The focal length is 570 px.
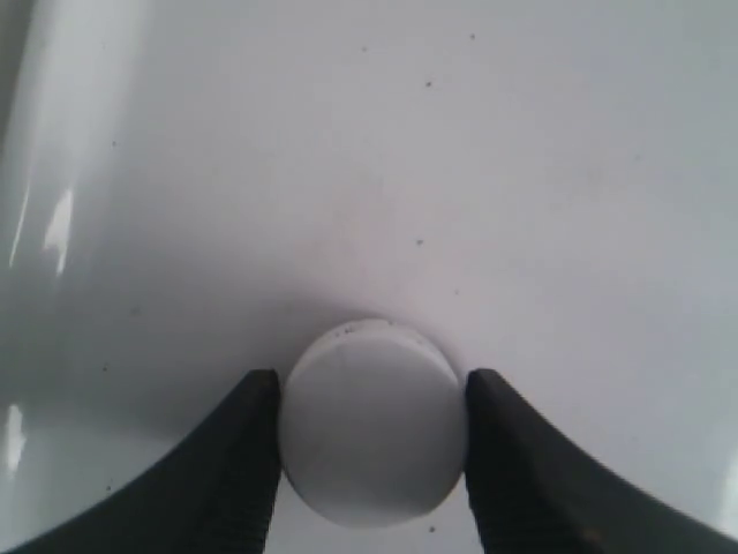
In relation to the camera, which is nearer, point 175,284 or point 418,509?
point 418,509

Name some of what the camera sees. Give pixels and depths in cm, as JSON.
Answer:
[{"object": "white bottle cap", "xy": [373, 421], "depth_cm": 10.0}]

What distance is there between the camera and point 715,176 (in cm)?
12.4

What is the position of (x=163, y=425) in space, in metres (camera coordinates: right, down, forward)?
(-0.043, 0.036, 0.122)

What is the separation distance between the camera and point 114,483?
12.2cm

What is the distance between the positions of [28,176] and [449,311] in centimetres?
9.2

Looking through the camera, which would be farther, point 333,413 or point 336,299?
point 336,299

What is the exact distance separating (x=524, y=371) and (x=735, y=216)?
2.22 inches

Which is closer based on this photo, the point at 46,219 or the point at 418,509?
the point at 418,509

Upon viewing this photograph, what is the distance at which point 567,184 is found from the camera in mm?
123

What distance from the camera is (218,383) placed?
4.80 inches

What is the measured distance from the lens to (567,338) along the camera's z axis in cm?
12.3

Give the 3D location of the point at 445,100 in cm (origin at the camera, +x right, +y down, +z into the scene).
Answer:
(1.7, -3.3, 12.2)

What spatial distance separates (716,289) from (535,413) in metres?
0.059

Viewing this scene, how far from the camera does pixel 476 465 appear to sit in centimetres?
10.4

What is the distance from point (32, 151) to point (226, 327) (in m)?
0.053

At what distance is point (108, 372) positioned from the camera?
0.399 ft

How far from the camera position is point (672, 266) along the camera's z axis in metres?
0.124
